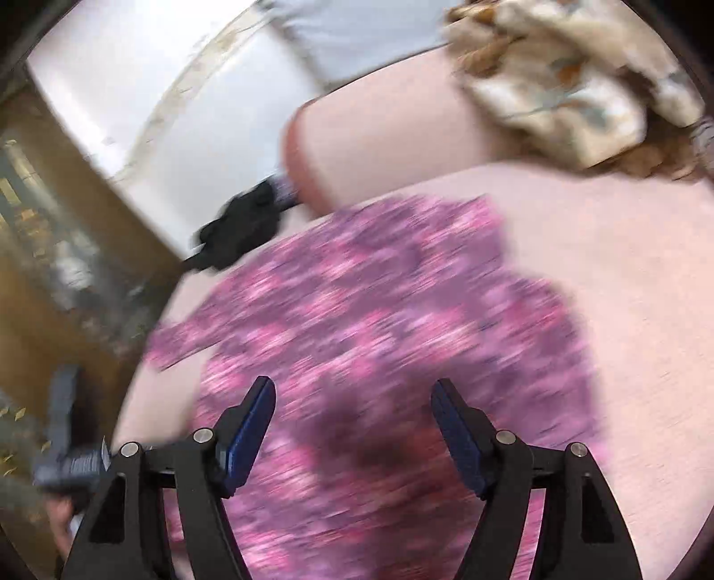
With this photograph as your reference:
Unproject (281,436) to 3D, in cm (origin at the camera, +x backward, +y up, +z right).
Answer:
(-24.0, -12.6, -7.0)

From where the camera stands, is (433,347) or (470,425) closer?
(470,425)

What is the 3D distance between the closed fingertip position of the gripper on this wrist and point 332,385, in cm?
12.9

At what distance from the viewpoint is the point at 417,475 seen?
6.26 inches

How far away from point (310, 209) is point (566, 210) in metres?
0.474

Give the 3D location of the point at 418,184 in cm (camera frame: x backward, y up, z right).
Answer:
(-43.4, 21.2, 11.4)

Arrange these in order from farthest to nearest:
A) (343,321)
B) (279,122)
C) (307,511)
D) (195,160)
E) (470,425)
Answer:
(195,160) → (279,122) → (343,321) → (307,511) → (470,425)

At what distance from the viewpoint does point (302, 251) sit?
39.7cm

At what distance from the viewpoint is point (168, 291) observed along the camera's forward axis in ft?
3.398

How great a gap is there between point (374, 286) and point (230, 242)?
1.312 feet

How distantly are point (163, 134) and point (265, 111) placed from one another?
0.458m

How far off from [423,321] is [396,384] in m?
0.064

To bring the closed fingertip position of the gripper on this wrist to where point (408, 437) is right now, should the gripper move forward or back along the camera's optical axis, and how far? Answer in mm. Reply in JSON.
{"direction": "forward", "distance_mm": 53}

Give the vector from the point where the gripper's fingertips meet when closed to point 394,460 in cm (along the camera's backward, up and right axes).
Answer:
(-4.5, -7.5, 2.9)

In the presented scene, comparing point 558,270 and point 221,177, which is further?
point 221,177

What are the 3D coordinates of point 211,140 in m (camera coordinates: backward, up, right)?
(-0.713, 0.562, -0.479)

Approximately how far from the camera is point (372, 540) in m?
0.136

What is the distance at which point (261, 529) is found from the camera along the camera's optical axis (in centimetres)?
16.8

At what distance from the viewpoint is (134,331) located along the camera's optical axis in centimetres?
87.2

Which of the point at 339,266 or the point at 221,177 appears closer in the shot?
the point at 339,266

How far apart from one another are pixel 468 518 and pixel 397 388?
119mm

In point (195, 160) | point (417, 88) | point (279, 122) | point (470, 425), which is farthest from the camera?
point (195, 160)

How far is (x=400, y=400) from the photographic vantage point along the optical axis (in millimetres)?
207

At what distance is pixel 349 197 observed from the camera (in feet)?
1.667

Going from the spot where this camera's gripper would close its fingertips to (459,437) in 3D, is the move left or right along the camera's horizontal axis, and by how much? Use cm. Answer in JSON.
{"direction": "right", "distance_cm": 3.2}

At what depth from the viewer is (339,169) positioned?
0.476m

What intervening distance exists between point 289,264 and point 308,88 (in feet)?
1.794
